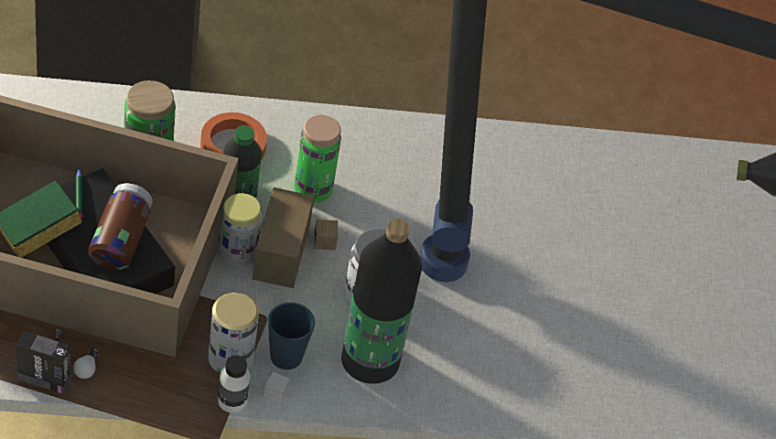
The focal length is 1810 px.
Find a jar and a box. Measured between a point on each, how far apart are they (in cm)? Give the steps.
Jar: at (239, 230), depth: about 270.1 cm
Box: at (283, 238), depth: about 272.4 cm
Difference in the image plane: about 6.5 cm
Depth difference = 272.4 - 270.1 = 2.3 cm
Total distance = sqrt(difference in the image plane^2 + depth difference^2) = sqrt(6.5^2 + 2.3^2) = 6.9 cm
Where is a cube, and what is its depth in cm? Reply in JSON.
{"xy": [326, 234], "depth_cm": 279.5}
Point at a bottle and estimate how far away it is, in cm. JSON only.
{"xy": [246, 159], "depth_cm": 277.6}
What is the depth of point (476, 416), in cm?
265.5
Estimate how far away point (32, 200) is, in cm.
268.7
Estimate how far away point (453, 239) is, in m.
2.733
